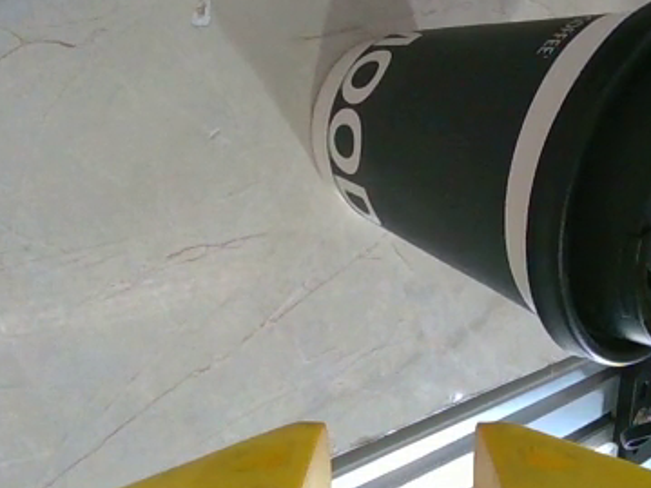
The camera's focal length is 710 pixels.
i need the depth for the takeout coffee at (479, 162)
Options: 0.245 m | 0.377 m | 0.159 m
0.159 m
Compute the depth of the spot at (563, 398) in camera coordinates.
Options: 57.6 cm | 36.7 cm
36.7 cm
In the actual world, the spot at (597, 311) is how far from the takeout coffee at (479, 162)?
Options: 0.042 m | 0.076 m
0.042 m
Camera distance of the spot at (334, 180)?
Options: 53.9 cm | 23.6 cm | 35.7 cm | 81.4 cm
23.6 cm
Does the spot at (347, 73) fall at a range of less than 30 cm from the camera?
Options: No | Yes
Yes
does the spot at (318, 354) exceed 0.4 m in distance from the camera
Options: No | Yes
No
